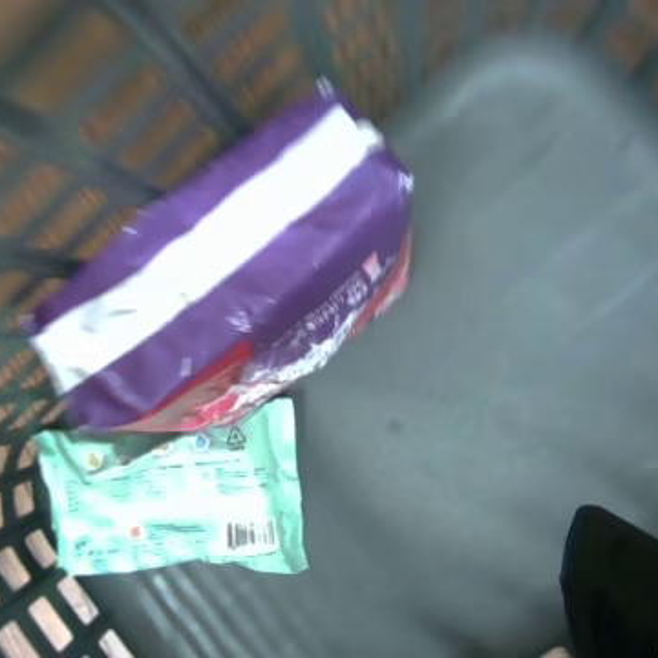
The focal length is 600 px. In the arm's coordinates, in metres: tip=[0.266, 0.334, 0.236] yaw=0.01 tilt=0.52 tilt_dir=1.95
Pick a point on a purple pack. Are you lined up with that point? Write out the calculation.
Purple pack: at (251, 271)
Spot straight below the gripper: (335, 409)
Offset right in the image ≈ -0.017 m
Offset up in the image ≈ 0.054 m
Image right, in the arm's axes = (cos(yaw), sin(yaw)) = (cos(0.01), sin(0.01)) = (1.000, 0.010)
Image up, in the arm's axes = (-sin(yaw), cos(yaw)) = (-0.010, 1.000)
Move = offset right × image right + offset up × image up = -0.017 × (1.000, 0.010) + 0.054 × (-0.010, 1.000) = (-0.018, 0.054) m
Target = tip + move = (0.266, 0.334) + (-0.018, 0.054) = (0.248, 0.388) m
Length of the move = √((-0.018)² + 0.054²) = 0.057 m
Lined up (within 0.02 m)? 0.057 ≥ 0.02, so no
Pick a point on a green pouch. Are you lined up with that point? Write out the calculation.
Green pouch: at (200, 501)
Spot straight below the gripper: (335, 409)
Offset right in the image ≈ -0.063 m
Offset up in the image ≈ -0.044 m
Image right, in the arm's axes = (cos(yaw), sin(yaw)) = (cos(0.01), sin(0.01)) = (1.000, 0.010)
Image up, in the arm's axes = (-sin(yaw), cos(yaw)) = (-0.010, 1.000)
Move = offset right × image right + offset up × image up = -0.063 × (1.000, 0.010) + (-0.044) × (-0.010, 1.000) = (-0.063, -0.045) m
Target = tip + move = (0.266, 0.334) + (-0.063, -0.045) = (0.203, 0.289) m
Length of the move = √((-0.063)² + (-0.045)²) = 0.077 m
Lined up (within 0.02 m)? 0.077 ≥ 0.02, so no
